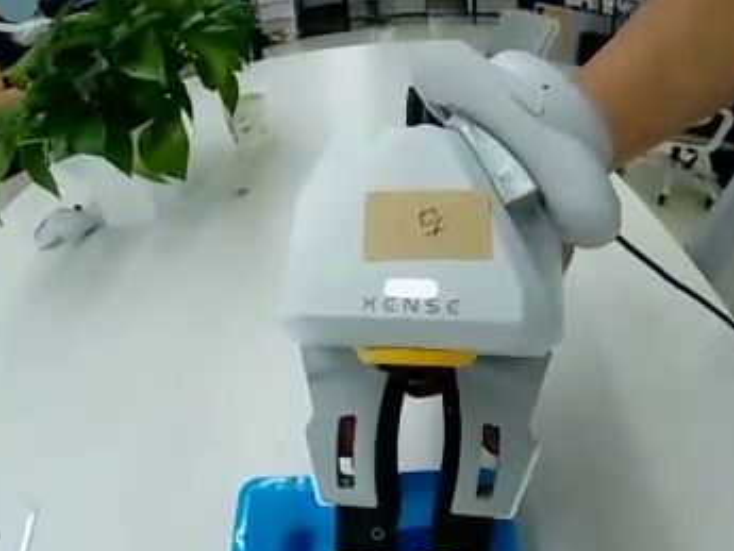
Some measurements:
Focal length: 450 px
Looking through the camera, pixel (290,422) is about 10.9 in away.
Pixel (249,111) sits 25.4 in from the camera.
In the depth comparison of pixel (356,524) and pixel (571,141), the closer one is pixel (571,141).
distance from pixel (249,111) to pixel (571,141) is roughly 25.3 in
